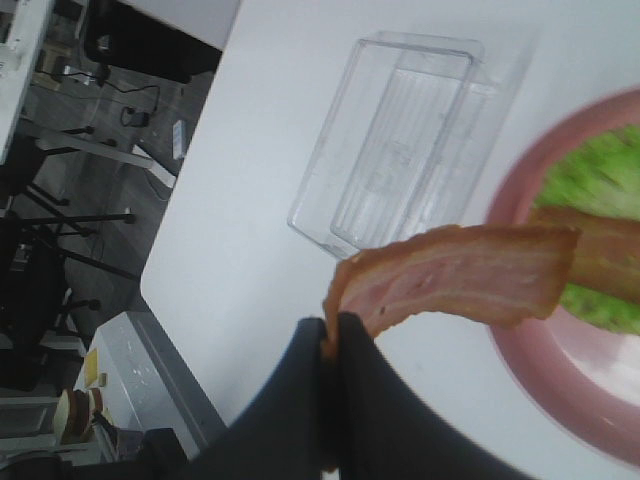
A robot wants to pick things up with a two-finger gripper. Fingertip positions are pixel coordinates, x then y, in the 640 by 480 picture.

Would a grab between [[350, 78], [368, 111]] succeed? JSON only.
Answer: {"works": true}

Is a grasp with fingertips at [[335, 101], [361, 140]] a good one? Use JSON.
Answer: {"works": true}

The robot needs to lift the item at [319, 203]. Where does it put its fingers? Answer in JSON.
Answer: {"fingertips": [[388, 74], [419, 29]]}

